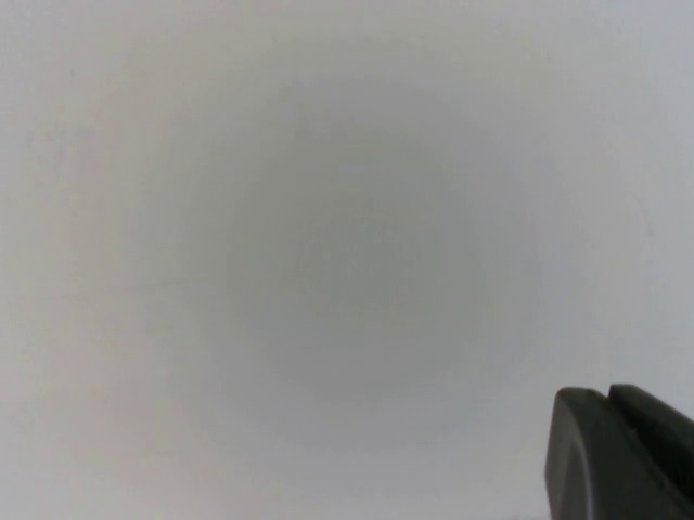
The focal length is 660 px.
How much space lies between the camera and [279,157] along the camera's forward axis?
548mm

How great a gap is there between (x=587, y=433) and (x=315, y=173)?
472 mm

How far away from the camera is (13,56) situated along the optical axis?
520mm

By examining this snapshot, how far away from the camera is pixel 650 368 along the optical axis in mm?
585

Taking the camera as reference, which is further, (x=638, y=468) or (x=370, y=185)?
(x=370, y=185)

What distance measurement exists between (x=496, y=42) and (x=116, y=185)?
0.333 metres

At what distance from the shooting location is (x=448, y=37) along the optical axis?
0.545m

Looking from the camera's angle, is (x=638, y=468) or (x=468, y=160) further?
(x=468, y=160)

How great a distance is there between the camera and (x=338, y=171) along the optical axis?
552 mm

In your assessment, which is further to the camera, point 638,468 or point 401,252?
point 401,252

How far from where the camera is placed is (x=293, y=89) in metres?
0.543

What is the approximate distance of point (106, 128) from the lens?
0.535 meters

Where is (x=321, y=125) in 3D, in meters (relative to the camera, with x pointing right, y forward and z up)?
(-0.023, 0.548, 0.117)

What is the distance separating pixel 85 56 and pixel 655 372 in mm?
547

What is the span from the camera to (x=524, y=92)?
0.554 meters

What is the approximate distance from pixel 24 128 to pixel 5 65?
0.050 metres

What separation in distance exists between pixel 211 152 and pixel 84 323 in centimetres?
17.8

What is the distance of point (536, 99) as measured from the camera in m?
0.556

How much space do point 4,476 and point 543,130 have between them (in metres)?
0.539

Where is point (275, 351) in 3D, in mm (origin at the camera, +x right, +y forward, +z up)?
(-63, 565, -73)

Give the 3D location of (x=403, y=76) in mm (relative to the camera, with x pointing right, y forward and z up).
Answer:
(45, 547, 157)
